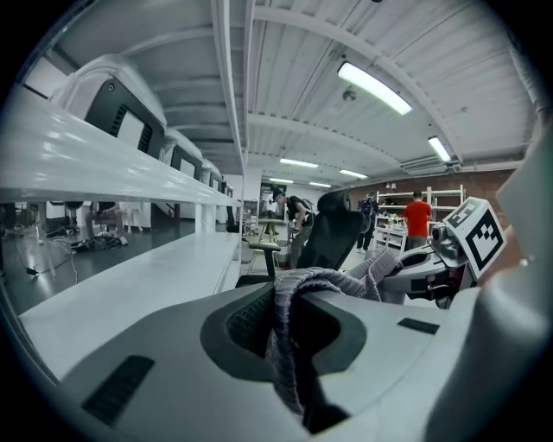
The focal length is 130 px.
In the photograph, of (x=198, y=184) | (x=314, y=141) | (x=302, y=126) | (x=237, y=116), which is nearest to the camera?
(x=198, y=184)

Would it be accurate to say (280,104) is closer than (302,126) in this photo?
Yes

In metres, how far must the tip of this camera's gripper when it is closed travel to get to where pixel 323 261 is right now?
0.64

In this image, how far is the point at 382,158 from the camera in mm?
3012

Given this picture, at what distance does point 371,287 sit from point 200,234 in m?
1.76

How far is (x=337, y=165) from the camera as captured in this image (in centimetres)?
442.4

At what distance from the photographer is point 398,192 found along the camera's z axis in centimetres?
360.9

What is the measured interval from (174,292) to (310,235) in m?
0.88

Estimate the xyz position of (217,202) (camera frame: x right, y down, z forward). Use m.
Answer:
(-0.211, -0.059, 0.429)

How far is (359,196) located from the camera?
5.02m

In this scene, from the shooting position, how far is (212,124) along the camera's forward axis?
59.5 centimetres

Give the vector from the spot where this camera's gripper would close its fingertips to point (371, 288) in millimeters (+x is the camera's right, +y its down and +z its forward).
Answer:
(111, 34, 22)

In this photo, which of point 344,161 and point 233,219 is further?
point 344,161

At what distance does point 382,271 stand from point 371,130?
11.361 feet

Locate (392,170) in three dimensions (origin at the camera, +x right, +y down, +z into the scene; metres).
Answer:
(4.096, -1.753, 3.613)

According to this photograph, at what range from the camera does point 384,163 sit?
3395 mm

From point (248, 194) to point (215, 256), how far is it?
4.65 m

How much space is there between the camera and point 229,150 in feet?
3.01

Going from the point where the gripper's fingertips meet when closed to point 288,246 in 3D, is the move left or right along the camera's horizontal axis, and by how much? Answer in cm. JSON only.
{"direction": "right", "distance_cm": 16.6}

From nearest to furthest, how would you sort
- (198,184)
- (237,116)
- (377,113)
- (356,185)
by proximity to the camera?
(198,184), (237,116), (377,113), (356,185)

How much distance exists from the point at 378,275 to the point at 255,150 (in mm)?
4622

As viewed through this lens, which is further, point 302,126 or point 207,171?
point 302,126

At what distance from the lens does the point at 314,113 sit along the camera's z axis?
6.823 feet

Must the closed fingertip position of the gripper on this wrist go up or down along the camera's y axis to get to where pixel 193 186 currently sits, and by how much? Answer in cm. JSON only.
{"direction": "up", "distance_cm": 12.2}

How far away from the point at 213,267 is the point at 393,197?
5.60 metres

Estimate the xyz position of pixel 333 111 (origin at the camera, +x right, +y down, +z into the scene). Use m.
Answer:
(1.035, -2.030, 1.934)

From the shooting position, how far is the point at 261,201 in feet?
17.50
